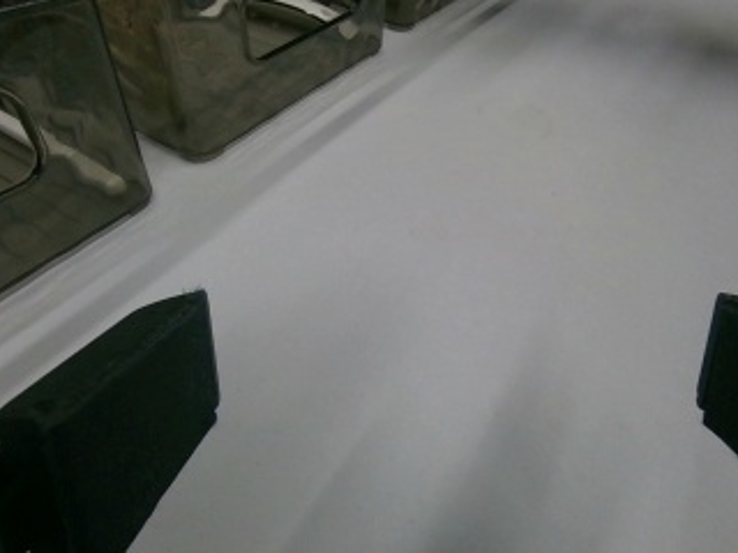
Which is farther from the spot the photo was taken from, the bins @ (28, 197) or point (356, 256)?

point (356, 256)

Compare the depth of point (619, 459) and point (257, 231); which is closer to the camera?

point (619, 459)

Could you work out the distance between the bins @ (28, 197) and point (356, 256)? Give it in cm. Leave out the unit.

10.6

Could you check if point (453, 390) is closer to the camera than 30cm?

Yep

